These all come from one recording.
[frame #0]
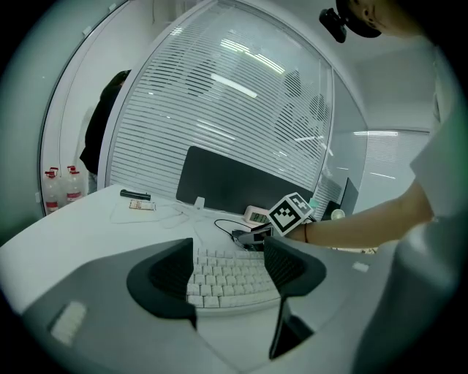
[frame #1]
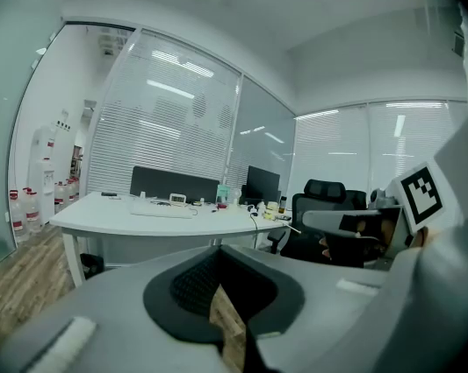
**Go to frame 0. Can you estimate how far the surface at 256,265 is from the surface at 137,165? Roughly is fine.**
57 cm

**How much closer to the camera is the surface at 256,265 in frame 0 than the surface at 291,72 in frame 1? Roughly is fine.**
186 cm

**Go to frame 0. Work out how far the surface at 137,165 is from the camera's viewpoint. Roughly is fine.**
39 cm

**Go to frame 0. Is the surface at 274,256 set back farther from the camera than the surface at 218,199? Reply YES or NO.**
NO

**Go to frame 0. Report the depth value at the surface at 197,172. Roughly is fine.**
43 cm

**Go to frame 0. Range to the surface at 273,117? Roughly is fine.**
54 cm

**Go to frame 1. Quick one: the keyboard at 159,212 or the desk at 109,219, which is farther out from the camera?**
the keyboard

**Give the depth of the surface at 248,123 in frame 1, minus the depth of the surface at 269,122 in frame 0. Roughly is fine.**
100 cm

